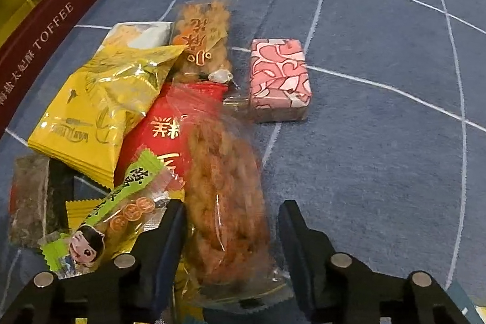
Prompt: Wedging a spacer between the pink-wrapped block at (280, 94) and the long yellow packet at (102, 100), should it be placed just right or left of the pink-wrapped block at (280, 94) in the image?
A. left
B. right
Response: A. left

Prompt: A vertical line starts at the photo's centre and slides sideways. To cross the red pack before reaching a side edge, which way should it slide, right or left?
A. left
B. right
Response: A. left

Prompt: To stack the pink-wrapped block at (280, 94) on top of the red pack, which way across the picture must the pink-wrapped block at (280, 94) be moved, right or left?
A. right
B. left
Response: B. left

